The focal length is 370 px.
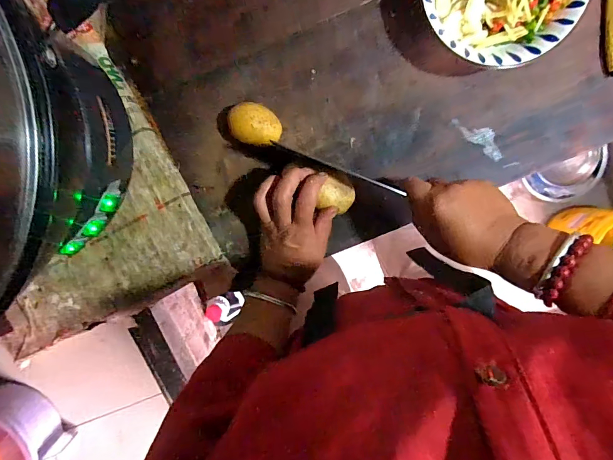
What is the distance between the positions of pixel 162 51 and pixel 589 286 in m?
0.50

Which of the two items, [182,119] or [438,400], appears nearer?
[438,400]

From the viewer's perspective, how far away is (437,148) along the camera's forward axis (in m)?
0.48

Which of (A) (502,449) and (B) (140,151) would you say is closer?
(A) (502,449)

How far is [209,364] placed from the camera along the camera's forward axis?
0.36m

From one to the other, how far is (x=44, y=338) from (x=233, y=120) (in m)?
0.37

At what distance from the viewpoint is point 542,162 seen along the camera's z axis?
0.46m

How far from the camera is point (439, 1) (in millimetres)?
410

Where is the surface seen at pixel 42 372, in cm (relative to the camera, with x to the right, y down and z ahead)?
(-35.3, 19.1, 49.7)

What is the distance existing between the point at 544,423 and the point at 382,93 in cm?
40.6

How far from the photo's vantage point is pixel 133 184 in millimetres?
440

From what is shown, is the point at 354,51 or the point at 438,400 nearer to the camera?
the point at 438,400

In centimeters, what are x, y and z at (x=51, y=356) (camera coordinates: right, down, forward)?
(-33.4, 16.7, 48.7)

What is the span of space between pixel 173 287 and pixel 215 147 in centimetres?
19.4

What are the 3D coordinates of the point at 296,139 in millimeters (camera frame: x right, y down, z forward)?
(-13, -117, 479)

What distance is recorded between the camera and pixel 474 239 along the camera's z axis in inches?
13.68

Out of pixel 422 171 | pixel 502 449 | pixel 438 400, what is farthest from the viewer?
pixel 422 171

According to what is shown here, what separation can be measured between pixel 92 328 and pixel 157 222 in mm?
176

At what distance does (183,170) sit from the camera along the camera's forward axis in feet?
1.56

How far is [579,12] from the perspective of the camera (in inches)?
15.22

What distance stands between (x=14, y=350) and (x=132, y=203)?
0.25 meters

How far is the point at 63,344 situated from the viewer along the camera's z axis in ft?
1.59

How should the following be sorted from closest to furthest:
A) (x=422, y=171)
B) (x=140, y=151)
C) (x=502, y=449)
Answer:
1. (x=502, y=449)
2. (x=140, y=151)
3. (x=422, y=171)
